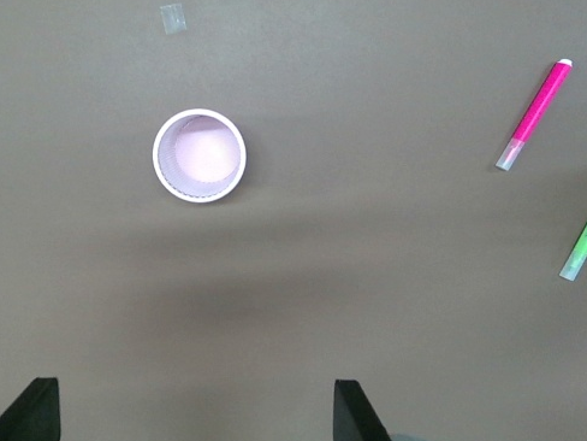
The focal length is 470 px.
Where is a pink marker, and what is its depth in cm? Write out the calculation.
Position in the image: (532, 118)
Opposite edges: (502, 168), (567, 59)
Apparent span = √((567 − 502)² + (168 − 59)²) = 127 px
Real span ≈ 13.3 cm
Distance = focal length × real span / apparent span = 470 × 13.3 / 127 = 49.2 cm
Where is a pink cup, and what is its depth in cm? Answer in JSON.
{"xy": [200, 156], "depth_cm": 54.2}
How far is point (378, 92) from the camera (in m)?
0.525
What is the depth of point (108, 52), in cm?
52.8
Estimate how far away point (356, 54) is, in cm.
51.8
